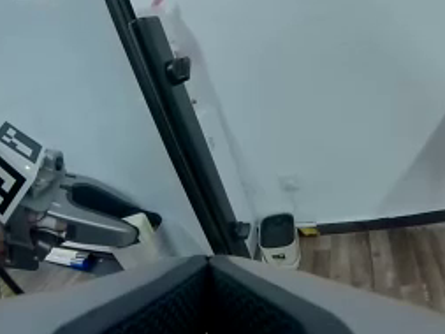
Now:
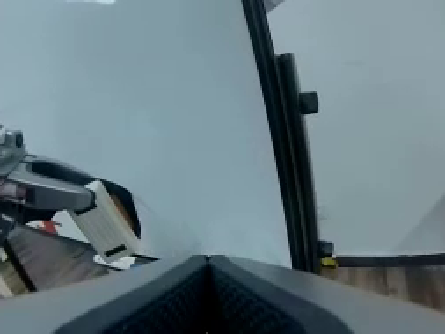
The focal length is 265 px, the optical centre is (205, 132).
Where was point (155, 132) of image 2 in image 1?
[57, 122]
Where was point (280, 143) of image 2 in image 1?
[160, 118]
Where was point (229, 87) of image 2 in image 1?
[103, 65]
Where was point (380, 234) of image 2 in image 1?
[359, 197]
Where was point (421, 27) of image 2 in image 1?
out of view
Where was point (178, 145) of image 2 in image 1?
[77, 132]
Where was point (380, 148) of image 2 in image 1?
[347, 109]
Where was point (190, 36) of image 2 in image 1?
[61, 18]
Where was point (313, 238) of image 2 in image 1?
[222, 218]
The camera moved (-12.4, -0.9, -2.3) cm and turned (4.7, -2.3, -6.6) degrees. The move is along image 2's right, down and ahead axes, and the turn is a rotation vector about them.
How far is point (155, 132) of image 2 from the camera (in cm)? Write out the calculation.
Same point in image 1: (57, 122)
Lens distortion: too large to triangulate
Depth by eye: about 38.5 cm
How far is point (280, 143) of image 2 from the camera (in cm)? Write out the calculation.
Same point in image 1: (160, 118)
Lens distortion: small
Corrected for the turn = (160, 118) rotated by (-4.7, 2.3, 6.6) degrees = (172, 135)
Shift in x = 172 - 280 = -108 px
Pixels from centre = 172 - 205 = -33 px
Depth = (focal length * move right - pixels from centre * move ahead) / shift = (265 * (-12.4) - (-33) * (-2.3)) / (-108) = (-3286 - 75.9) / (-108) = -3361.9 / (-108) = 31.1 cm
